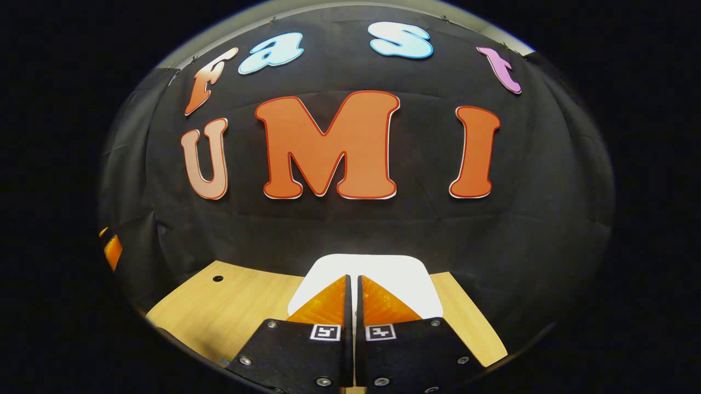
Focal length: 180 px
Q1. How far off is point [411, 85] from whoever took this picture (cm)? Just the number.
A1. 30.9

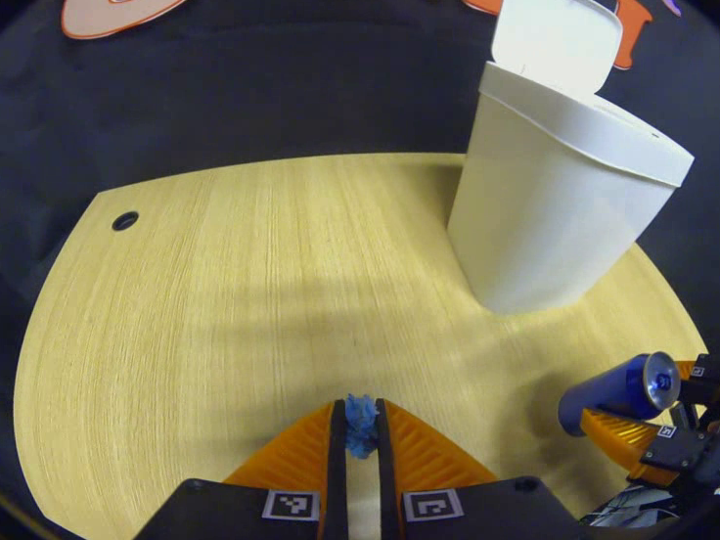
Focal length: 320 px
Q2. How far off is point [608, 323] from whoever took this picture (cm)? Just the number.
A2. 26.8

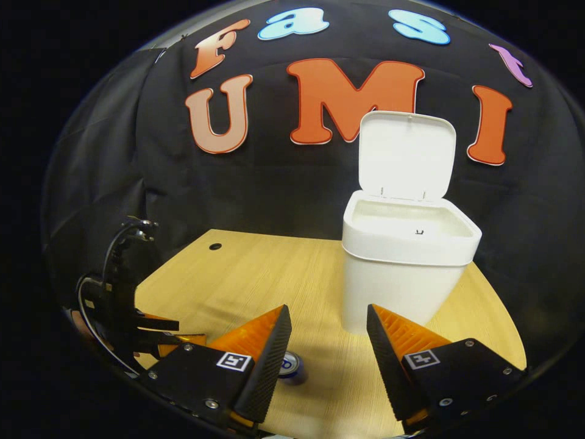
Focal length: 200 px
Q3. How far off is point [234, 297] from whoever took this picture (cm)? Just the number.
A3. 48.9

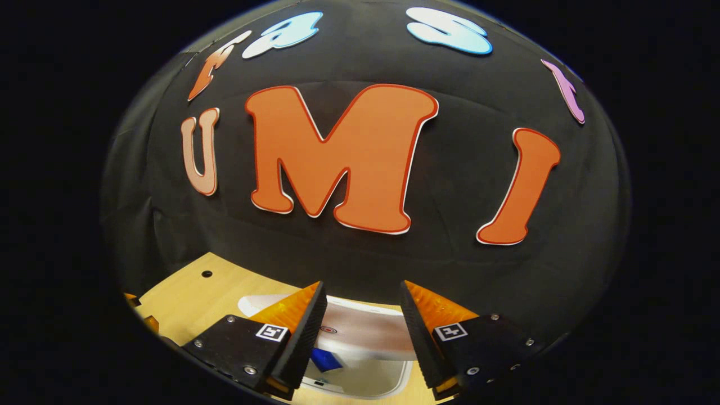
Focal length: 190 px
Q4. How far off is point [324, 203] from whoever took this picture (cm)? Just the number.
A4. 32.6

